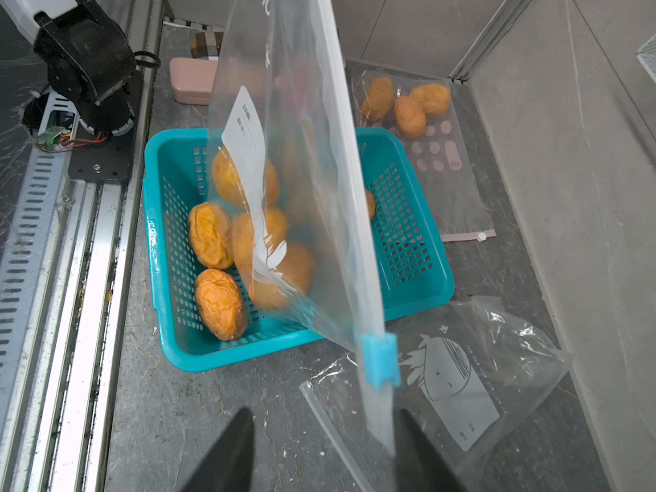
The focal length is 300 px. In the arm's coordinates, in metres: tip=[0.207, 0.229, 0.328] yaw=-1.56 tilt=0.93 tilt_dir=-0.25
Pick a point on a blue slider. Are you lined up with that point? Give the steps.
Blue slider: pixel (377, 360)
Going straight down, the gripper lands at: (245, 400)
Offset right in the image: about 0.001 m
Offset up in the image: about 0.014 m
Image right, in the arm's axes = (cos(yaw), sin(yaw)) = (cos(-1.56), sin(-1.56)) = (0.011, -1.000)
Image up, in the arm's axes = (-sin(yaw), cos(yaw)) = (1.000, 0.011)
Move = offset right * image right + offset up * image up = 0.001 * (0.011, -1.000) + 0.014 * (1.000, 0.011) = (0.014, -0.001) m
Goal = tip + move = (0.207, 0.229) + (0.014, -0.001) = (0.221, 0.228) m
Length of the move = sqrt(0.014^2 + (-0.001)^2) = 0.014 m
Lined up (within 0.02 m)? 0.014 < 0.02, so yes
